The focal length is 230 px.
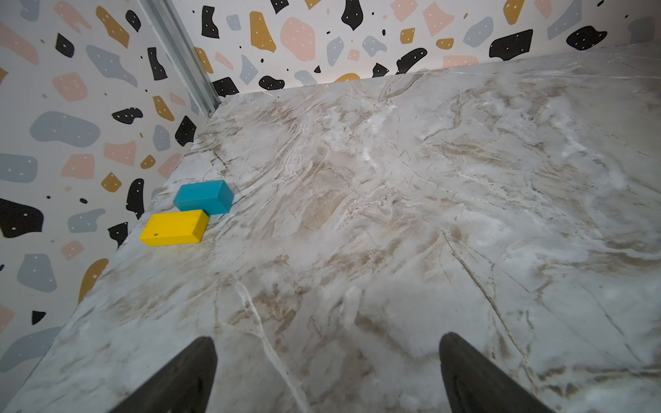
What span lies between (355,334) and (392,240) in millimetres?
76

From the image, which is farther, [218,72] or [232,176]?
[218,72]

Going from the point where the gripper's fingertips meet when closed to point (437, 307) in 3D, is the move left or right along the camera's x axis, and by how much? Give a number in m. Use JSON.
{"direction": "right", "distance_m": 0.076}

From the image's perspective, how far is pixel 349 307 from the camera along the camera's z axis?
170 mm

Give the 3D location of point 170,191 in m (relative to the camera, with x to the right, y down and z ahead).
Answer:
(-0.199, -0.028, 0.293)

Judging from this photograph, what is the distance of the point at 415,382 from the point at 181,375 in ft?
0.416

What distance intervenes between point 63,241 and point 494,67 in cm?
59.2

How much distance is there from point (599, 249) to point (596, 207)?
3.9 cm

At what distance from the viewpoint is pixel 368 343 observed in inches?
6.05

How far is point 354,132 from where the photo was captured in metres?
0.296

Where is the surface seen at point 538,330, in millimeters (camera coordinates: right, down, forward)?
(131, 67, 143)

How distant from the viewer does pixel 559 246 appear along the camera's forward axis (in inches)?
6.70

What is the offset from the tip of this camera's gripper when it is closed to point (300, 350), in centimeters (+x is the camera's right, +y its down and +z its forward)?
(-1.9, 3.7, 6.3)

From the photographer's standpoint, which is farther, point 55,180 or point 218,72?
point 218,72

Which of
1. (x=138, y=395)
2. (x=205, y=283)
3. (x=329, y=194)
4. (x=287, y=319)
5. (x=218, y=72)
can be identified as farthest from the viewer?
(x=218, y=72)

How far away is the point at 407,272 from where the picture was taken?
0.177m

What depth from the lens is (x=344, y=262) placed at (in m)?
0.191

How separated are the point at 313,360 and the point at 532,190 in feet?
0.733

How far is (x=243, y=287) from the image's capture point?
0.193 m

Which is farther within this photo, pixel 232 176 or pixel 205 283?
pixel 232 176

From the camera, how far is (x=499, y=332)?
0.145 m

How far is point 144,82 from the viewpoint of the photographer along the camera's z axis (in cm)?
35.0

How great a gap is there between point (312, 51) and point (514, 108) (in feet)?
0.982

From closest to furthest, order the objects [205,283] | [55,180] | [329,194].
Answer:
[205,283]
[329,194]
[55,180]

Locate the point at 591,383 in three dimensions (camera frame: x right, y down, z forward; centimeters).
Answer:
(14.4, 8.6, 12.5)

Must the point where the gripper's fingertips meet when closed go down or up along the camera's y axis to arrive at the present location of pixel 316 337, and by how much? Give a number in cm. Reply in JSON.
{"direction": "down", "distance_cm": 3.0}

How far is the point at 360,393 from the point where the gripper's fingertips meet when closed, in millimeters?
70
